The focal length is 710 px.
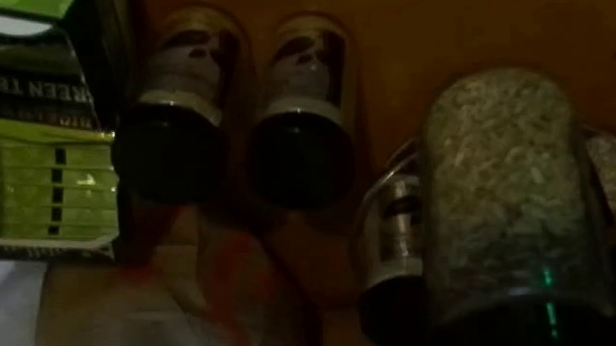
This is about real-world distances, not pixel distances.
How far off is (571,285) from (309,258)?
12.61 inches

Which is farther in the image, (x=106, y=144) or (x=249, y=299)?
(x=249, y=299)

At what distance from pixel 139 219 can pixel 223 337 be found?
0.291ft

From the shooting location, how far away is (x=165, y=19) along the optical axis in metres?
0.35

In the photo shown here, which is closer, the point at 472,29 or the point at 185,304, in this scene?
the point at 472,29

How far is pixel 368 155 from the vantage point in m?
0.40

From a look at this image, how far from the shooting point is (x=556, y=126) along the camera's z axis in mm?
190

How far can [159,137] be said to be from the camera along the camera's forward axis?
0.29 m

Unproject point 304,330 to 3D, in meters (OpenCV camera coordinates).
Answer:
(-0.002, 0.101, 0.448)

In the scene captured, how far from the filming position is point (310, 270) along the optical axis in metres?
0.47

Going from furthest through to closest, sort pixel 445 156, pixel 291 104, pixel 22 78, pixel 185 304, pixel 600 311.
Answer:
pixel 185 304 > pixel 22 78 > pixel 291 104 > pixel 445 156 > pixel 600 311

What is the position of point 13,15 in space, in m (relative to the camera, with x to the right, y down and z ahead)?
(-0.101, -0.053, 0.264)

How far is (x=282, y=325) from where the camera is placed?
0.41m

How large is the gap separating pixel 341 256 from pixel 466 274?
30.1cm

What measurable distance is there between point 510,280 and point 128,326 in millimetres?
249

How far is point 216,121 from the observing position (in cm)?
29.6

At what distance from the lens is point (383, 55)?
1.175 feet

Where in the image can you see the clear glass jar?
(510, 196)
